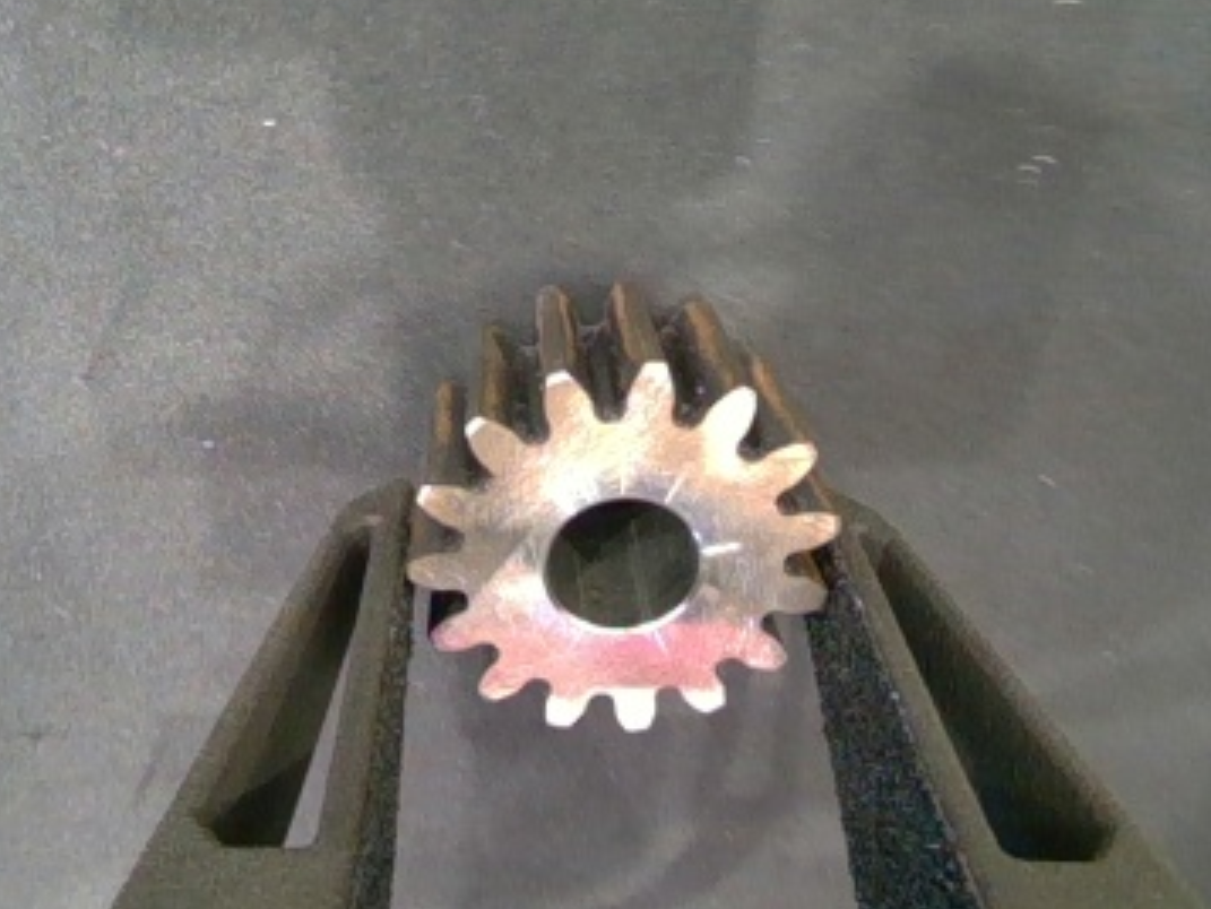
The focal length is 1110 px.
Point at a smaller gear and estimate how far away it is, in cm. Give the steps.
Position in the image: (622, 568)
Endpoints: (485, 357), (718, 674)
Apparent size = sqrt((718 - 485)**2 + (674 - 357)**2) = 393 px
Actual size ~ 4.1 cm
Distance from the camera = focal length * actual size / apparent size = 1110 * 4.1 / 393 = 11.6 cm
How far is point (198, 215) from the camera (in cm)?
11.4
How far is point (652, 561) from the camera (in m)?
0.11
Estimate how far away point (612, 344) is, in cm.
11.5
